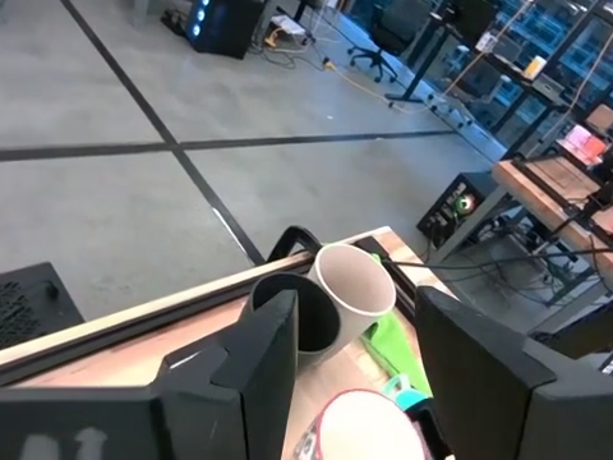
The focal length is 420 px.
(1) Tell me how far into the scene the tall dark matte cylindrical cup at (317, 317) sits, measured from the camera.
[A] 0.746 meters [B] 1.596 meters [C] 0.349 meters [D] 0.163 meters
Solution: [C]
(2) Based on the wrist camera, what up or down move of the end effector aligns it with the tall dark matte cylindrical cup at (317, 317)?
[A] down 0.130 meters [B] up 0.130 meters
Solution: [A]
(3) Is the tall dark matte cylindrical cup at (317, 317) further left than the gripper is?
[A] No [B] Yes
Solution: [B]
